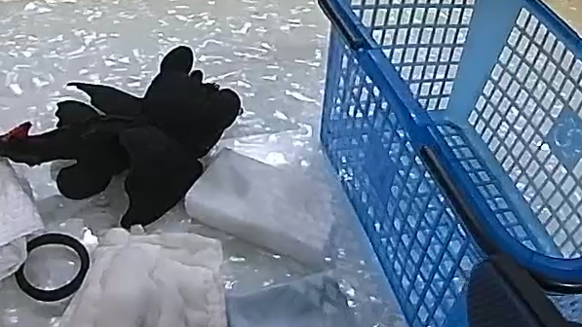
If the small white cloth at 264,200 were picked up and set down at the black plush toy, which way would it have moved across the image: left or right?

left

If someone slid the black plush toy over to the small white cloth at 264,200, would it travel up or down in the frame?

down

